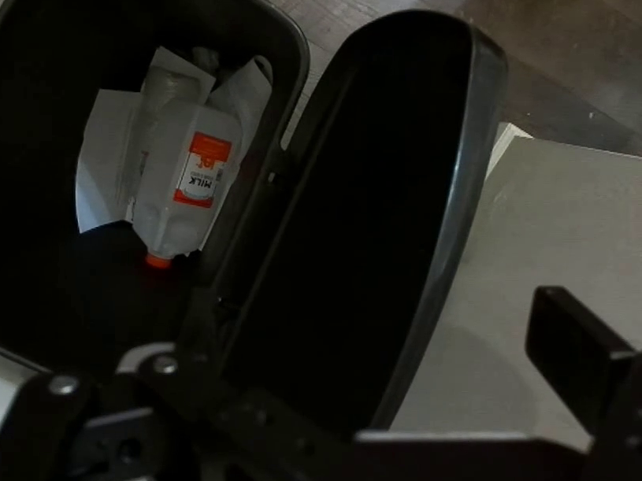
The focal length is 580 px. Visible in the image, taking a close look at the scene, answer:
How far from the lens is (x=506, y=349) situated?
73.9 cm

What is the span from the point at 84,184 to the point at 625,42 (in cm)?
97.9

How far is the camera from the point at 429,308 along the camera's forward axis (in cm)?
26.4

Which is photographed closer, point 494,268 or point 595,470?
point 595,470

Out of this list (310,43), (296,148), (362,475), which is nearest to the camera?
(362,475)

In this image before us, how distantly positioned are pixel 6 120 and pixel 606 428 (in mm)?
599

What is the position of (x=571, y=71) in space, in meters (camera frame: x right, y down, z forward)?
(0.454, -0.309, 1.115)

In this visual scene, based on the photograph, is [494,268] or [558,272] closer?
[558,272]

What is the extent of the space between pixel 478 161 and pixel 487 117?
21 mm

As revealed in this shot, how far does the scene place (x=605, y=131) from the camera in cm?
115.1

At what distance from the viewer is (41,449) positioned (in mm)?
86

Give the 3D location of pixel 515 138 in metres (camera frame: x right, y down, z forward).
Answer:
(0.323, -0.171, 1.009)

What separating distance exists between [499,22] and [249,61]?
1.782 feet

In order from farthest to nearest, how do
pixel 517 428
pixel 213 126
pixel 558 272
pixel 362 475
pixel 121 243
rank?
pixel 121 243 > pixel 213 126 > pixel 558 272 > pixel 517 428 > pixel 362 475

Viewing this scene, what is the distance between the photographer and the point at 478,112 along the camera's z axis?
0.871 feet

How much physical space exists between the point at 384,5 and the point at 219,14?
53.1cm

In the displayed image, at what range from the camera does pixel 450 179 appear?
0.259 meters

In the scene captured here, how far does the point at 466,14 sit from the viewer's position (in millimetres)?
1066

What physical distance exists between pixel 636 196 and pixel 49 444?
68.7cm

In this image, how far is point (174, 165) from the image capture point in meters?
0.802

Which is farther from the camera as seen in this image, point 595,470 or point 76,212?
point 76,212

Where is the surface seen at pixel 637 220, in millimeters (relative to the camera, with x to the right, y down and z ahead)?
(326, -20, 633)

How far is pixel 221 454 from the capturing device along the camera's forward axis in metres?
0.090
